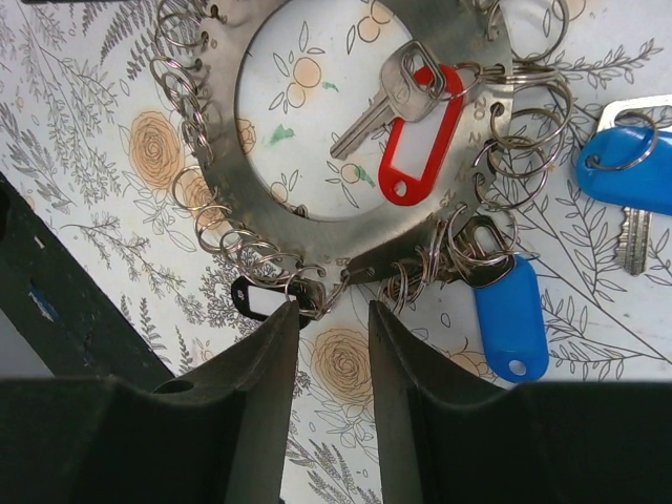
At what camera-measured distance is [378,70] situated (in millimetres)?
150

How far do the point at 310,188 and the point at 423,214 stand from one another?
5.1 centimetres

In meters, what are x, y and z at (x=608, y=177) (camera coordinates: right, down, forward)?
(0.080, -0.023, 0.120)

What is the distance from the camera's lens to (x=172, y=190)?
20.0cm

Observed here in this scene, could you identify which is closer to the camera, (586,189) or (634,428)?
(634,428)

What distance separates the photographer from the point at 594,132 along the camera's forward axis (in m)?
0.123

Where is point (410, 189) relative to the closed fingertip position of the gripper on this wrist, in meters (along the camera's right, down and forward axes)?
(0.028, -0.043, 0.000)

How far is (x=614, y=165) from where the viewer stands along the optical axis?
11.8cm

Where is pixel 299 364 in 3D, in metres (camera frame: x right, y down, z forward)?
(-0.018, 0.054, 0.206)

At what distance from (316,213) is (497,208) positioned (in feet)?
0.240

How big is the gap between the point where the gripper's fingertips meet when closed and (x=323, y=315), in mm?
40

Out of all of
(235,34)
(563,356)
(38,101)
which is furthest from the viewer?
(38,101)

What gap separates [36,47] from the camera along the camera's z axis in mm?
236

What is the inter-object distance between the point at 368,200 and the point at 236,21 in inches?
3.65

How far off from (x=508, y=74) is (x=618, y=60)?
0.029 m

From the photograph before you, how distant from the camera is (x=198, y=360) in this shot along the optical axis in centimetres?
24.3

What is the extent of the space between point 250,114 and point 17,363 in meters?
0.351

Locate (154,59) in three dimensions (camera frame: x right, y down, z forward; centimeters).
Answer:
(-8.3, -9.0, 18.6)

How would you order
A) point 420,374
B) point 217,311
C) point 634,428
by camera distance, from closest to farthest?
point 634,428
point 420,374
point 217,311

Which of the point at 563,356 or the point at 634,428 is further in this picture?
the point at 563,356

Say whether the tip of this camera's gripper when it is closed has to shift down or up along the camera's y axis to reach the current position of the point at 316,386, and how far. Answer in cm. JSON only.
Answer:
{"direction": "down", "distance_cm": 4.6}

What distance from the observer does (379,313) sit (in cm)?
12.7

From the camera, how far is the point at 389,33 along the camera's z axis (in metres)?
0.144

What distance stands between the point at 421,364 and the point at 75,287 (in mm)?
285

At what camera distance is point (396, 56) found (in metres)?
0.142

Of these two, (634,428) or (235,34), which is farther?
(235,34)

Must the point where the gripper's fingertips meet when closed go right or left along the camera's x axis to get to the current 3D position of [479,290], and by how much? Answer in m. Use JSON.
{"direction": "right", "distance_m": 0.053}
